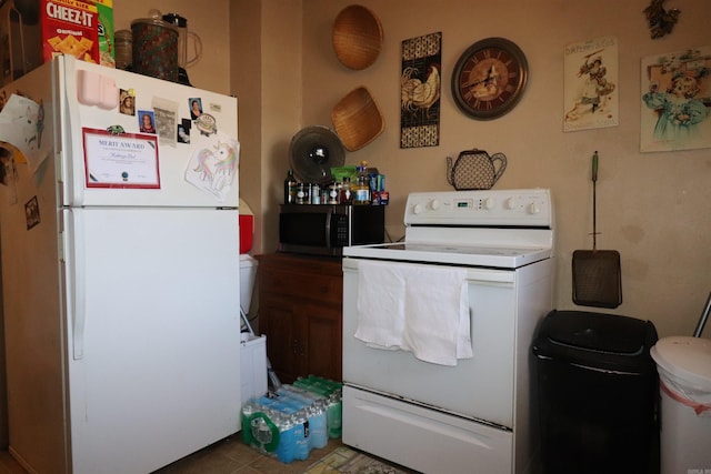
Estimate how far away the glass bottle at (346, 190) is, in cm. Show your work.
Edge pixels: (346, 177), (345, 204)
True size ≈ 16.1 cm
Apparent size = √((346 - 345)² + (204 - 177)²) = 27 px
Focal length ≈ 440 px
Depth = focal length · true size / apparent size = 440 · 16.1 / 27 = 262.4 cm
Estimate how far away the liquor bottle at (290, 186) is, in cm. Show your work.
Edge pixels: (290, 169), (289, 204)
True size ≈ 21.4 cm
Apparent size = √((290 - 289)² + (204 - 169)²) = 35 px
Depth = focal length · true size / apparent size = 440 · 21.4 / 35 = 269.0 cm
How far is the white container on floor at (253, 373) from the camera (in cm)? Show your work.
Edge pixels: (244, 333), (245, 403)
True size ≈ 36.7 cm
Apparent size = √((245 - 244)² + (403 - 333)²) = 70 px
Depth = focal length · true size / apparent size = 440 · 36.7 / 70 = 230.7 cm
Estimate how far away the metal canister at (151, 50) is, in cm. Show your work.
Edge pixels: (154, 18), (154, 78)
True size ≈ 24.9 cm
Apparent size = 78 - 18 = 60 px
Depth = focal length · true size / apparent size = 440 · 24.9 / 60 = 182.6 cm
